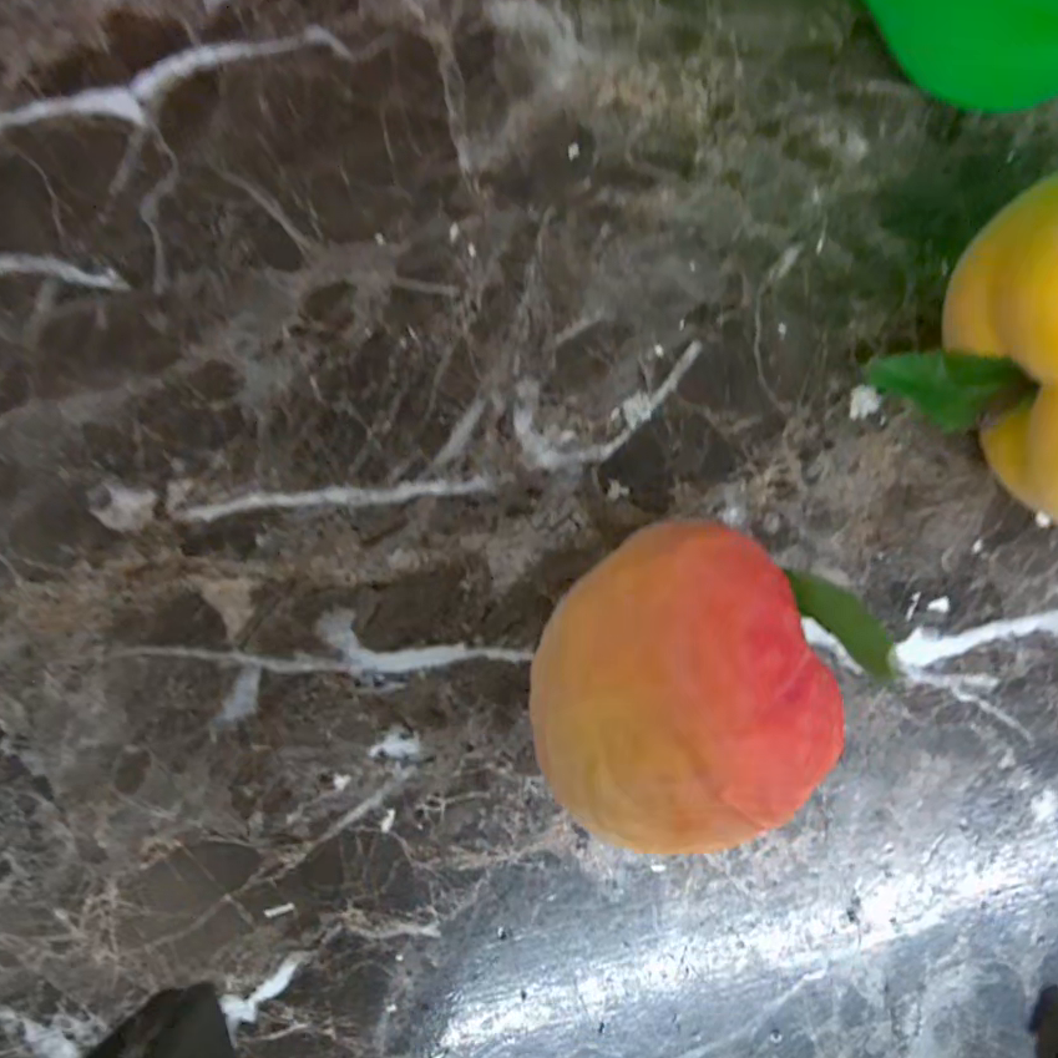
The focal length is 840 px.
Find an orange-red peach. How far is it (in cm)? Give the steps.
Location: (688, 702)
Edges: (538, 758), (803, 635)
Size in pixels = √((803 − 538)² + (758 − 635)²) = 292 px
Actual size ≈ 6.2 cm
Depth = focal length × actual size / size in pixels = 840 × 6.2 / 292 = 17.8 cm
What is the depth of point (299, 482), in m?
0.225
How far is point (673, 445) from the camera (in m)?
0.233
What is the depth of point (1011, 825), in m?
0.234
